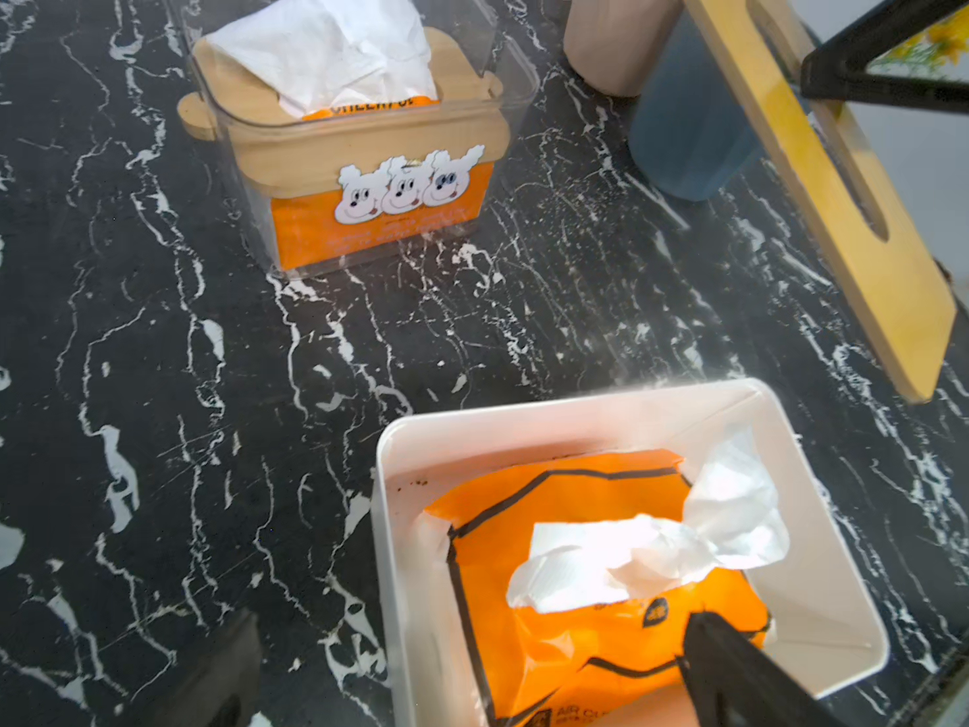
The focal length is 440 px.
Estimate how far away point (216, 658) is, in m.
0.08
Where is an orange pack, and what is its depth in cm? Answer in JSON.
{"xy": [564, 665], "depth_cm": 15.5}
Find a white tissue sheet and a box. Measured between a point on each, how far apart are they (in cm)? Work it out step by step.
White tissue sheet: pixel (594, 561), depth ≈ 15.6 cm
Box: pixel (498, 432), depth ≈ 20.2 cm
Offset in the image plane ≈ 5.0 cm
Depth offset = 20.2 - 15.6 = 4.6 cm
Straight-line distance = √(offset in the image plane² + depth offset²) = √(5.0² + 4.6²) = 6.8 cm
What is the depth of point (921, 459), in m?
0.38
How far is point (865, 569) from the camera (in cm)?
31.9
